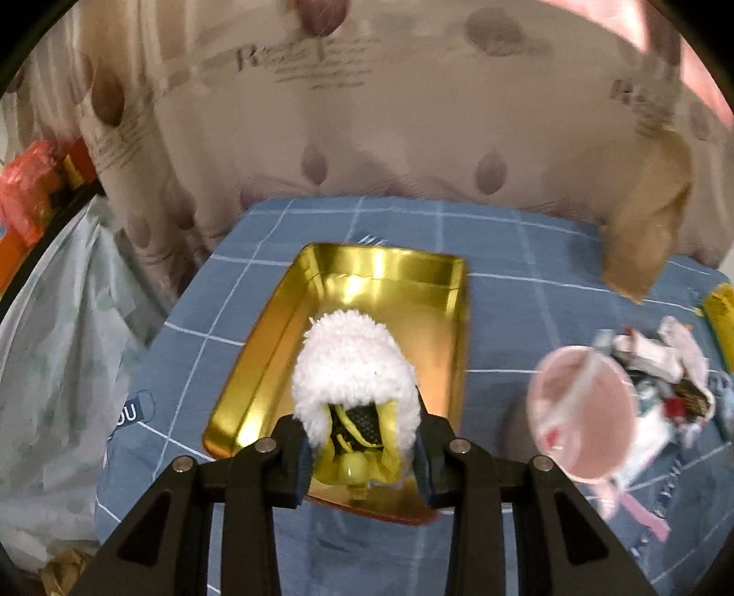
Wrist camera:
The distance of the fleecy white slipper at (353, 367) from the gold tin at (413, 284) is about 23.1 cm.
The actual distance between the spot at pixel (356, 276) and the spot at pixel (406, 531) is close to 26.1 cm.
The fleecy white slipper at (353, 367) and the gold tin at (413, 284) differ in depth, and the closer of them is the fleecy white slipper.
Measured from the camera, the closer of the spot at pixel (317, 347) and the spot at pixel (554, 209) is the spot at pixel (317, 347).
